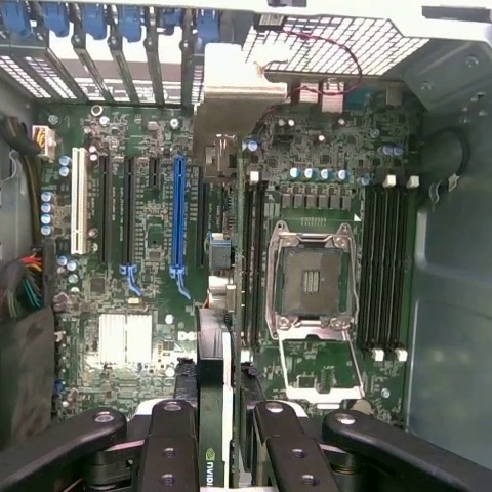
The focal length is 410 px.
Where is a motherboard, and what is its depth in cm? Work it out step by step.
Location: (313, 219)
Edges: (57, 252), (410, 257)
Size in pixels = sqrt((410 - 57)^2 + (257 - 252)^2) = 353 px
Physical size: about 30.4 cm
Depth = focal length * physical size / size in pixels = 410 * 30.4 / 353 = 35.3 cm
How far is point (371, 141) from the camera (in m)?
0.344
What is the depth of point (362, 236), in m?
0.349
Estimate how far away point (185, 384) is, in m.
0.131
